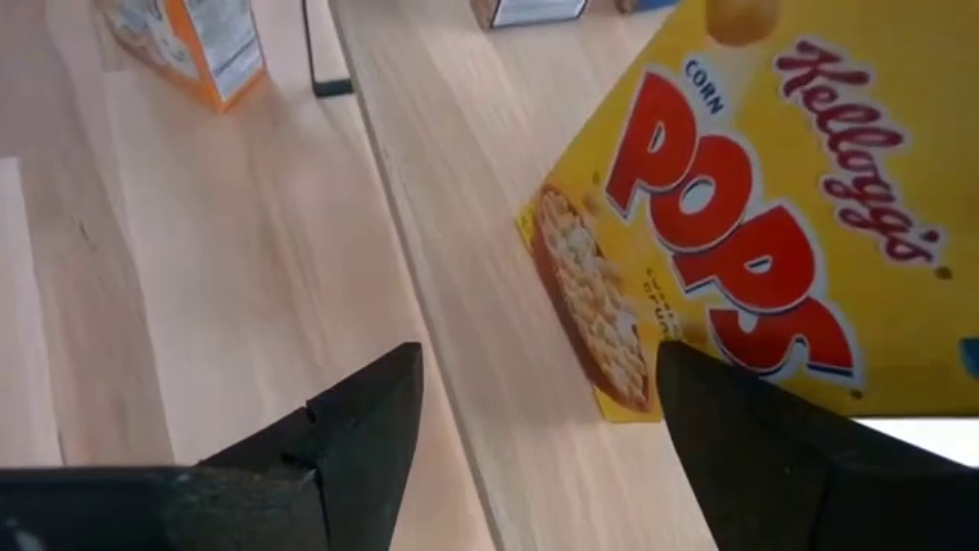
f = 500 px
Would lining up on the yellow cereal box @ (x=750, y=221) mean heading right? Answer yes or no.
yes

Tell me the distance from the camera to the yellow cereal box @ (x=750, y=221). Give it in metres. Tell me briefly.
Depth: 0.081 m.

